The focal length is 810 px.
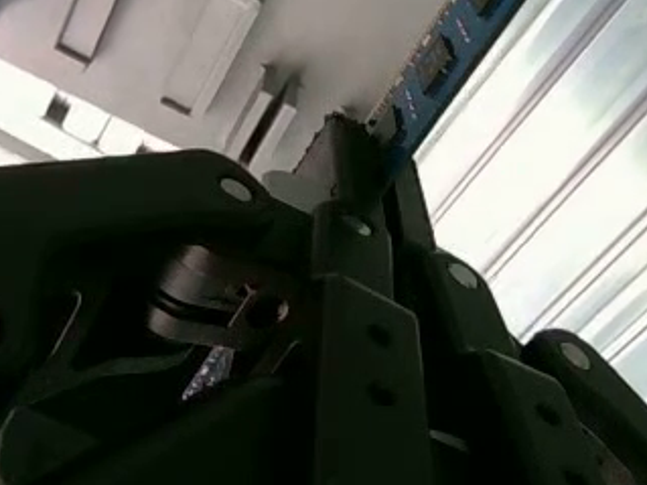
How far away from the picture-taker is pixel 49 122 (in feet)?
1.092

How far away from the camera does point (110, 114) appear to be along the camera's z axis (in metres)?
0.331

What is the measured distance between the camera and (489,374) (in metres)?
0.102

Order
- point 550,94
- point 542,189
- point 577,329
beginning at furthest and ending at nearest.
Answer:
point 577,329 > point 542,189 > point 550,94

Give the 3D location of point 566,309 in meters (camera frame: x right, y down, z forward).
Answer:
(0.114, 0.031, 0.379)

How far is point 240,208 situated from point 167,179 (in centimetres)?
1.2

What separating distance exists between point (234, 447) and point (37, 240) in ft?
0.103

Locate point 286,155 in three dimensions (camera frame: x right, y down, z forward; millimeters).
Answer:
(-15, -36, 329)

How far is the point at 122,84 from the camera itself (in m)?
0.314

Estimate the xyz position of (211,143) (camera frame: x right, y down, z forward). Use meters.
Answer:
(-0.045, -0.040, 0.325)

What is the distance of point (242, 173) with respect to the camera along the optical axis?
122 millimetres

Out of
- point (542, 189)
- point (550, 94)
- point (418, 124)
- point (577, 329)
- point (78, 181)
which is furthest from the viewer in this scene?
point (577, 329)

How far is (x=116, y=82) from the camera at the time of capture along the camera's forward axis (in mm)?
314

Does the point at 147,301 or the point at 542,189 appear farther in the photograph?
the point at 542,189

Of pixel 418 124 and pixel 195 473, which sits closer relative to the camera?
pixel 195 473

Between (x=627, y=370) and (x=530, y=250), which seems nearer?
(x=530, y=250)

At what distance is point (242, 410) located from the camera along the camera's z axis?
0.085 m

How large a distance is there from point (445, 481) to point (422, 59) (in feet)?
0.282

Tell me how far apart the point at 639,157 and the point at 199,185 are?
0.270 metres

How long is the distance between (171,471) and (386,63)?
25.5 cm

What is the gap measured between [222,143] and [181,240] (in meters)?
0.221

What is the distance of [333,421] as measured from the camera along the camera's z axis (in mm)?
81

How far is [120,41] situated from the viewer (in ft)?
0.999
